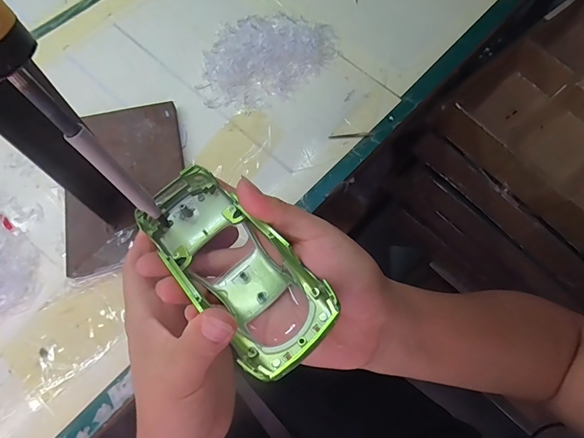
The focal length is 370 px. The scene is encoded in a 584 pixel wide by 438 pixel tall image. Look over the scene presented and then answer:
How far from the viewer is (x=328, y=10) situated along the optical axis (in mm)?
407

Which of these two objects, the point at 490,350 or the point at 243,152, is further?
the point at 243,152

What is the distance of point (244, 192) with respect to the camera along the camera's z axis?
7.47 inches

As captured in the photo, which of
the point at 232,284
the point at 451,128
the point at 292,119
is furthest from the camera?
the point at 451,128

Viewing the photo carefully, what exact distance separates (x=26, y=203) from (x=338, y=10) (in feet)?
1.19

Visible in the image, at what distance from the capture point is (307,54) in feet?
1.24

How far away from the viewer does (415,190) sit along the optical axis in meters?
0.54

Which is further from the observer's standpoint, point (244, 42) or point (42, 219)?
point (244, 42)

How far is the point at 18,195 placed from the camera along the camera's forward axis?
32.4cm

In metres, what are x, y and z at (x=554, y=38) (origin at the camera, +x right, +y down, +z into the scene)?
(0.396, -0.272, 0.563)

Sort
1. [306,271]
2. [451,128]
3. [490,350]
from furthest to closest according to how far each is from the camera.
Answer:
[451,128] > [490,350] > [306,271]

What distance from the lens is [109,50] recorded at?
383mm

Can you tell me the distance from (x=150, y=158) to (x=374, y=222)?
726 mm

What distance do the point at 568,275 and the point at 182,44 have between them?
495 millimetres

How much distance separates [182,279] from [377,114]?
256mm

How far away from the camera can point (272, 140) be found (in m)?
0.35

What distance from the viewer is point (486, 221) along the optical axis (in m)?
0.47

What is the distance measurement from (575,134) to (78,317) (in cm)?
56.9

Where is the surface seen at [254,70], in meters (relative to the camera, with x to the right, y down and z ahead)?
(-0.037, -0.147, 0.371)

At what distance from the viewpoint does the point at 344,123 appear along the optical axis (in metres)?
0.36

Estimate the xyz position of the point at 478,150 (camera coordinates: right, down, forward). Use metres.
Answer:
(0.215, -0.079, 0.431)

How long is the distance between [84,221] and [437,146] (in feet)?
1.32

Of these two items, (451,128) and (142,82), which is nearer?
(142,82)
